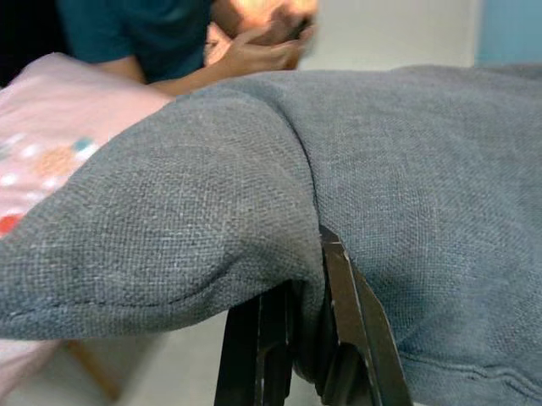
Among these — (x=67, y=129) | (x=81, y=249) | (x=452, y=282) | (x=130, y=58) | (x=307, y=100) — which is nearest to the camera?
(x=81, y=249)

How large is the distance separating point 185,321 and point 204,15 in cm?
90.5

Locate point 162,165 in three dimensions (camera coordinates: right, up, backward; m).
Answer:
(-0.023, 0.007, -0.070)

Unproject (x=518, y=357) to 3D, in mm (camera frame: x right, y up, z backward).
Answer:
(72, -46, -102)

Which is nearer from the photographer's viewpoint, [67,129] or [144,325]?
[144,325]

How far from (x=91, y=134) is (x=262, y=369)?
561 millimetres

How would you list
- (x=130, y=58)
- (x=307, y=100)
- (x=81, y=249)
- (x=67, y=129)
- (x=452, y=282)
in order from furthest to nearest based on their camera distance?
(x=130, y=58) > (x=67, y=129) > (x=307, y=100) > (x=452, y=282) > (x=81, y=249)

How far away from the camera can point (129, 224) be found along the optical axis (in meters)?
0.061

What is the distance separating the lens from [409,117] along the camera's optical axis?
12.5cm

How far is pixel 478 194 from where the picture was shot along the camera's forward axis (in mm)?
106

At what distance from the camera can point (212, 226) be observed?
61 millimetres

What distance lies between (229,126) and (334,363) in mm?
65

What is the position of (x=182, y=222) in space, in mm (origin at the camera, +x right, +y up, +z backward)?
(-16, -4, -61)

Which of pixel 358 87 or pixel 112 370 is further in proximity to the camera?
pixel 112 370

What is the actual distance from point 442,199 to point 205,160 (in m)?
0.071

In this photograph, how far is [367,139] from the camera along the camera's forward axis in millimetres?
116

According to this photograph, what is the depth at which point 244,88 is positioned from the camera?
0.141m

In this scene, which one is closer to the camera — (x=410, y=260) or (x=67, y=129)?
(x=410, y=260)

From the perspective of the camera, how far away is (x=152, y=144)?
82mm

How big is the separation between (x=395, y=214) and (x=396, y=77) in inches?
3.40

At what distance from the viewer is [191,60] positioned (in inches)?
33.63

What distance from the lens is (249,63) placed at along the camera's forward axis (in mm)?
632

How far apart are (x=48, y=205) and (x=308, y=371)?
0.213 ft
